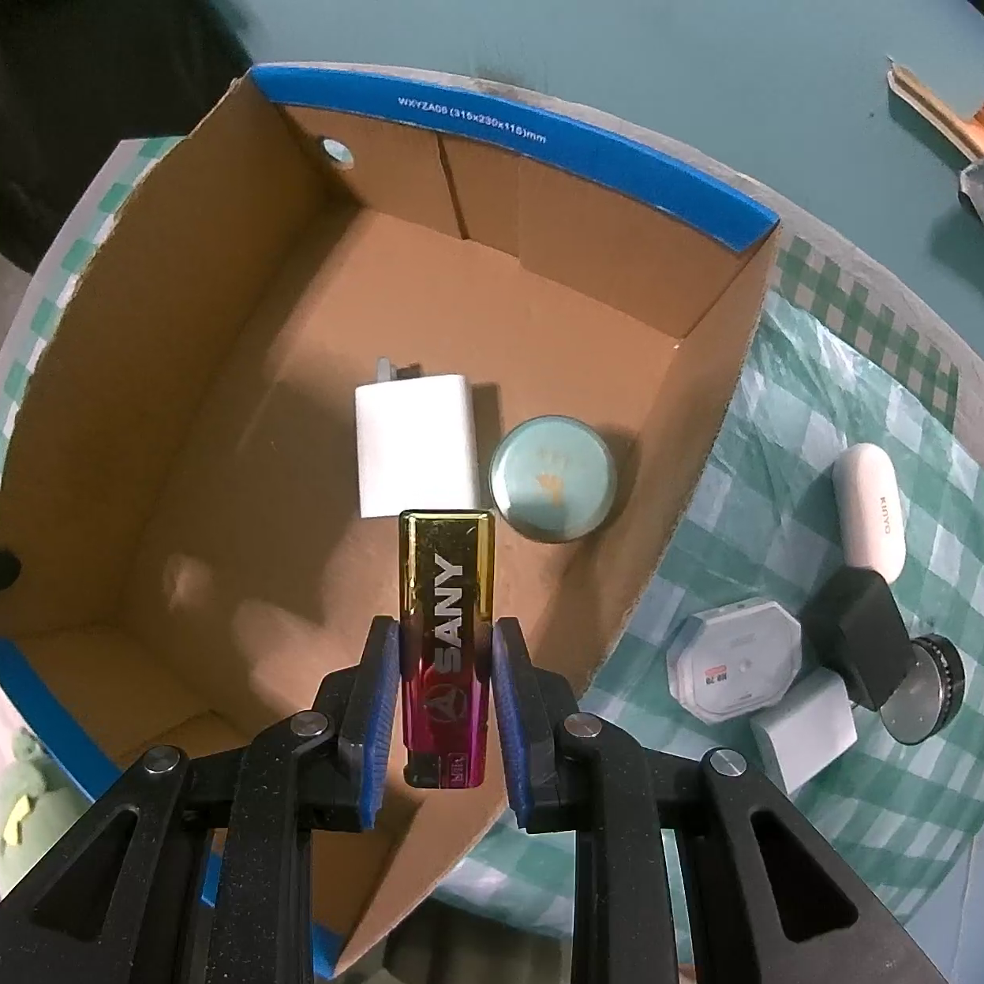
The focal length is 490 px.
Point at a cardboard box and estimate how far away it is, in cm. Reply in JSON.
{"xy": [176, 507], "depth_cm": 25.1}
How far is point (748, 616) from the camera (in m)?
0.186
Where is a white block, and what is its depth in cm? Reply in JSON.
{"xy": [417, 439], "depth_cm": 20.2}
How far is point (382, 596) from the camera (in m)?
0.232
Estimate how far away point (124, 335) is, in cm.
17.7
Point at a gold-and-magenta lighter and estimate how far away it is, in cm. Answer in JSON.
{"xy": [447, 550], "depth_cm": 11.4}
